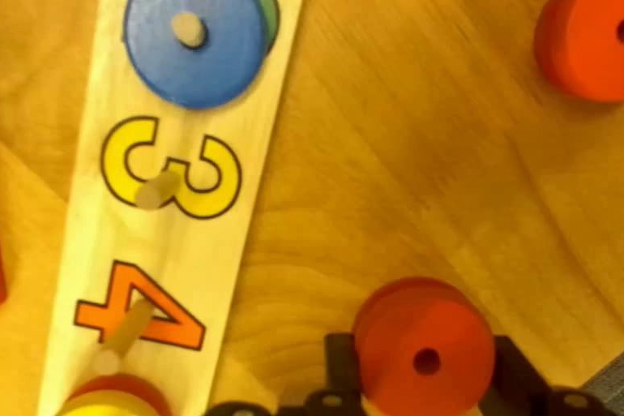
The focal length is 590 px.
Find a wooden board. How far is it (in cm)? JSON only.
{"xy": [114, 235], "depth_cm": 18.0}
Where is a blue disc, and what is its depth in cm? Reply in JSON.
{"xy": [196, 61], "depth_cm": 15.8}
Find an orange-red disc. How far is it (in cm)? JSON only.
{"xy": [152, 393], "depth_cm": 19.3}
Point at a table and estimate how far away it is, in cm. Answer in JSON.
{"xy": [408, 163], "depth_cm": 19.3}
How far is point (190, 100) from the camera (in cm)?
16.2
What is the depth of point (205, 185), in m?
0.178
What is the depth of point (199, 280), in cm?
18.7
